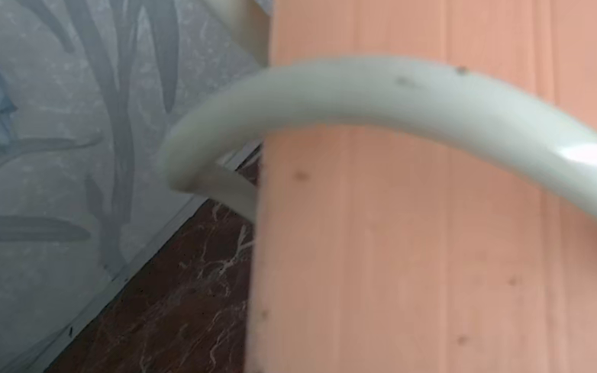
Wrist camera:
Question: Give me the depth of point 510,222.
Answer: ~58 mm

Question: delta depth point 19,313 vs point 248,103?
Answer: ~529 mm

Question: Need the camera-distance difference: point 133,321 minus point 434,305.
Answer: ~531 mm

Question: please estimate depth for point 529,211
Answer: ~57 mm

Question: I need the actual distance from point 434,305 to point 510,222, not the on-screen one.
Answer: ~13 mm

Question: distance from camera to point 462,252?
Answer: ~59 mm

